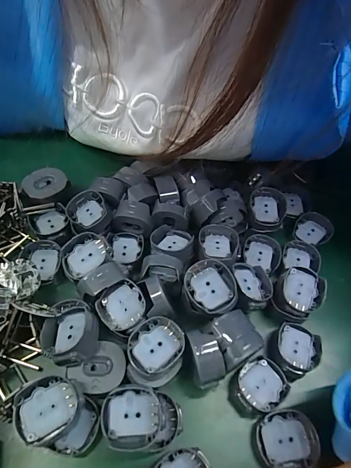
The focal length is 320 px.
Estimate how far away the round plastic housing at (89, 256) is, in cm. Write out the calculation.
Opposite edges: (63, 269), (106, 240)
Physical span ≈ 3.1 cm
Span in the image = √((106 − 63)² + (269 − 240)²) = 52 px
Distance = focal length × physical span ÷ span in the image = 320 × 3.1 ÷ 52 = 19.1 cm
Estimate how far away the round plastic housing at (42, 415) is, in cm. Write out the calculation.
Opposite edges: (47, 376), (47, 446)
Physical span ≈ 3.2 cm
Span in the image = 446 − 376 = 70 px
Distance = focal length × physical span ÷ span in the image = 320 × 3.2 ÷ 70 = 14.6 cm
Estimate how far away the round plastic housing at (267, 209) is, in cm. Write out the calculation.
Opposite edges: (267, 187), (267, 232)
Physical span ≈ 3.1 cm
Span in the image = 232 − 187 = 45 px
Distance = focal length × physical span ÷ span in the image = 320 × 3.1 ÷ 45 = 22.0 cm
